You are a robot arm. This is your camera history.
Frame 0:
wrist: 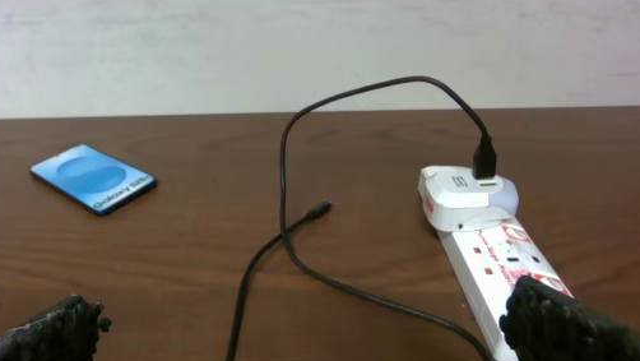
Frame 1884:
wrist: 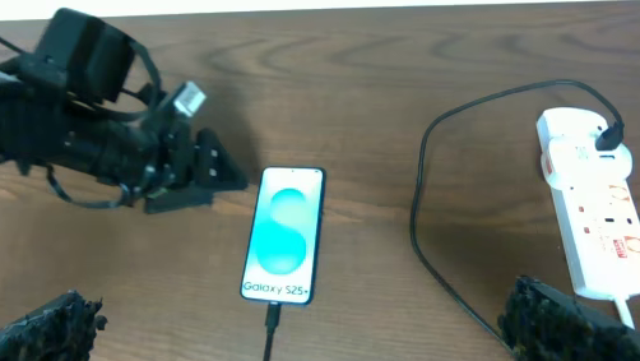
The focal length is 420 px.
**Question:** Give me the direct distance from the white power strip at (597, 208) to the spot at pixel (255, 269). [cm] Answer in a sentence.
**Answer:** The segment joining the white power strip at (597, 208) and the spot at pixel (255, 269) has a length of 34.8 centimetres.

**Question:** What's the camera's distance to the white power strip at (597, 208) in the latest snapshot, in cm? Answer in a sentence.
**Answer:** The white power strip at (597, 208) in the latest snapshot sits 42.5 centimetres from the camera.

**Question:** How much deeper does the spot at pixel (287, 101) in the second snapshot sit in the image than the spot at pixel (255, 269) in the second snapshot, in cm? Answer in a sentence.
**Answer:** The range offset of the spot at pixel (287, 101) in the second snapshot beyond the spot at pixel (255, 269) in the second snapshot is 11.6 centimetres.

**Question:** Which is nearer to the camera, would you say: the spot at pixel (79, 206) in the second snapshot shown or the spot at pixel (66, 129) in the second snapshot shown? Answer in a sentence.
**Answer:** Of the spot at pixel (79, 206) in the second snapshot shown and the spot at pixel (66, 129) in the second snapshot shown, the shallower in depth is the spot at pixel (66, 129) in the second snapshot shown.

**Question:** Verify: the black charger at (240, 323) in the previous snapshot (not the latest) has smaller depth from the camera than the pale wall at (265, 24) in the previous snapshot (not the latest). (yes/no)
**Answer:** Yes.

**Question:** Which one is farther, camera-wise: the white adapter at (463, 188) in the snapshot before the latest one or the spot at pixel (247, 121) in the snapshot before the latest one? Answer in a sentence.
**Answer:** Comparing the spot at pixel (247, 121) in the snapshot before the latest one and the white adapter at (463, 188) in the snapshot before the latest one, the more distant object is the spot at pixel (247, 121) in the snapshot before the latest one.

